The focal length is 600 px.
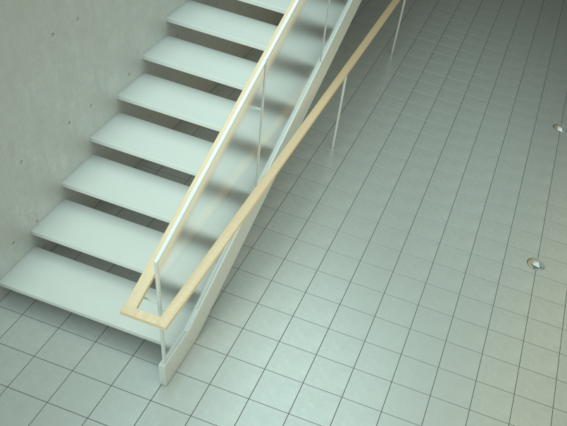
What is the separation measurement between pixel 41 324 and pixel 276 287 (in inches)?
77.1

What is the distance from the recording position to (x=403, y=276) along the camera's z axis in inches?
223

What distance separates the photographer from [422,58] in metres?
9.39

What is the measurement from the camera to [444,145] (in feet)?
24.9

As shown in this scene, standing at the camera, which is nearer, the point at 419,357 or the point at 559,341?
the point at 419,357

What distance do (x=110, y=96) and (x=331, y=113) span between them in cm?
292

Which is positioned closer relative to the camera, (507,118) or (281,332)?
(281,332)

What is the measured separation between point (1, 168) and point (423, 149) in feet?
15.2

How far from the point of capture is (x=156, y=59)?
6188 millimetres

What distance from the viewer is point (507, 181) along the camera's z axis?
7145 mm

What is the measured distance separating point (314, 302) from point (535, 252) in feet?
8.18

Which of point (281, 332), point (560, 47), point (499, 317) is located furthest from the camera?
point (560, 47)

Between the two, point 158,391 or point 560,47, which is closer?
point 158,391

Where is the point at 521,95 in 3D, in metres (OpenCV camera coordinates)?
(3.21, -1.50, 8.88)

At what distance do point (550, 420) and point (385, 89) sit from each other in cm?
514

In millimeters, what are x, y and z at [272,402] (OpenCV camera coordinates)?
(-90, 1370, 4318)

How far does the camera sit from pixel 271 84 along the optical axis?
4940 millimetres

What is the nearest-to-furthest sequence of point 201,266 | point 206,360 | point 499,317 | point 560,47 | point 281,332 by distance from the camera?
1. point 201,266
2. point 206,360
3. point 281,332
4. point 499,317
5. point 560,47

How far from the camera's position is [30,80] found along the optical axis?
4.78m

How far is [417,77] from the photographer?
889 cm

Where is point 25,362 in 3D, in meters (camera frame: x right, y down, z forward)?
(-1.92, 1.08, 4.38)

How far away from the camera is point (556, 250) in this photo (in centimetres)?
624

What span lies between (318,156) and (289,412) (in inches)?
138
